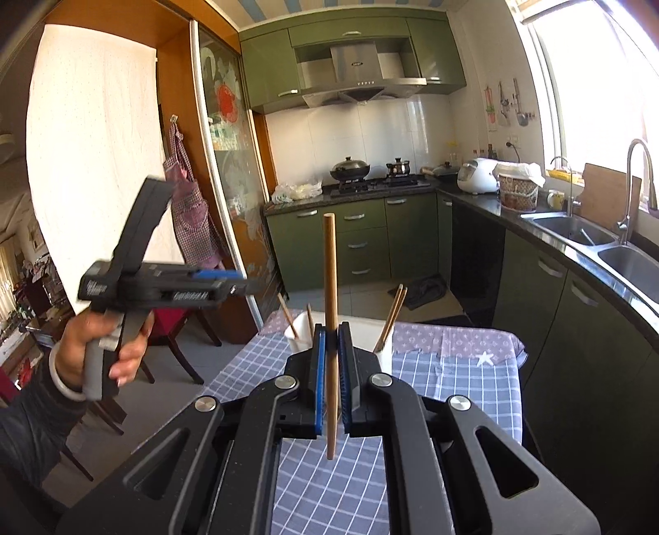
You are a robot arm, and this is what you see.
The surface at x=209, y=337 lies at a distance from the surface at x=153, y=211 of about 76.3 inches.
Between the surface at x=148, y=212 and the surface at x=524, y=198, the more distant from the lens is the surface at x=524, y=198.
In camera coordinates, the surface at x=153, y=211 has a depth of 6.4 inches.
